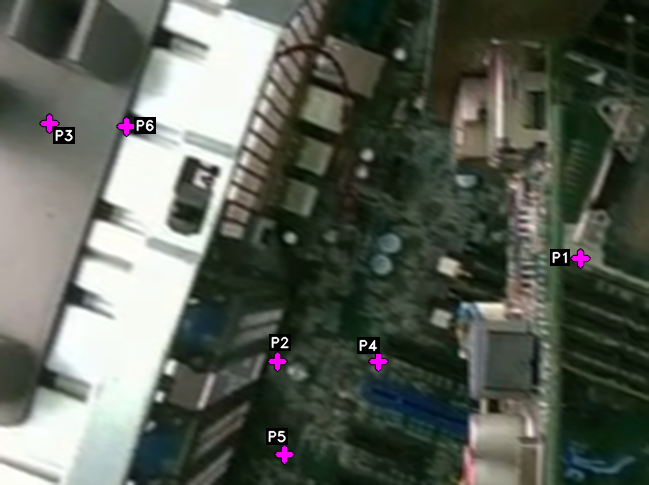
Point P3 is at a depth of 0.438 m.
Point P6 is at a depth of 0.439 m.
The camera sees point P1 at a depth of 0.391 m.
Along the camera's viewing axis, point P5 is 0.403 m out.
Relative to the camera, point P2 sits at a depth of 0.406 m.
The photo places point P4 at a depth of 0.400 m.
